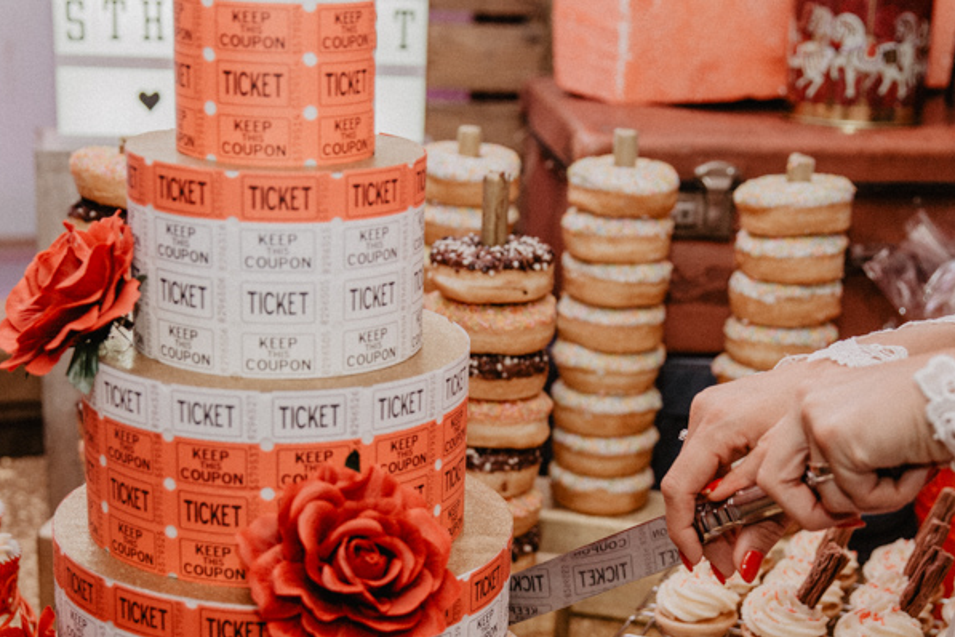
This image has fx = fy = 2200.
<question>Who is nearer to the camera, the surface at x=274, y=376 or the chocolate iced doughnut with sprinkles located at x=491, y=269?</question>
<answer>surface at x=274, y=376</answer>
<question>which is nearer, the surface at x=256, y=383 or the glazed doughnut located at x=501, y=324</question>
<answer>surface at x=256, y=383</answer>
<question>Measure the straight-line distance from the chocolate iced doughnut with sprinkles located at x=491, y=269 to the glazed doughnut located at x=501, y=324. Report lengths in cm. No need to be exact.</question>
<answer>4</answer>
